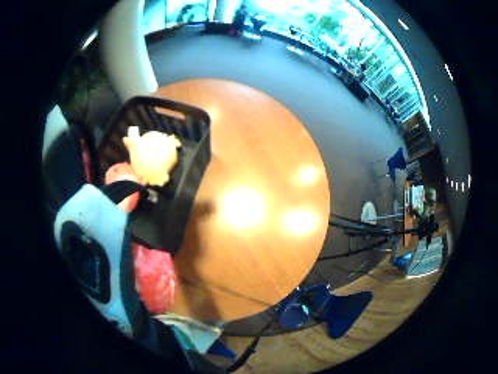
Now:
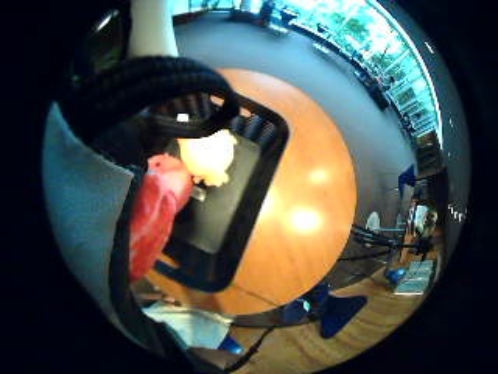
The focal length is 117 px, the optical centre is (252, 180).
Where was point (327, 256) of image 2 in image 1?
[300, 253]
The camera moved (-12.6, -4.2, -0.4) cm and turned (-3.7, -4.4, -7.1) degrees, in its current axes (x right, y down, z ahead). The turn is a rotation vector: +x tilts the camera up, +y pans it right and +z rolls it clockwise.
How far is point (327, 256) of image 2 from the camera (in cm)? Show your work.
Match in image 1: (300, 253)
Lens distortion: too large to triangulate
Estimated depth ~ 33.3 cm
